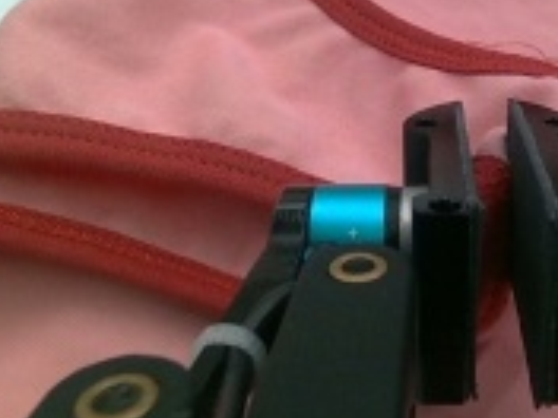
estimated depth of the spot at <179, 153>: 12 cm
sensor-to-spot at <236, 375> distance: 7 cm
the spot at <410, 346> camera distance: 6 cm
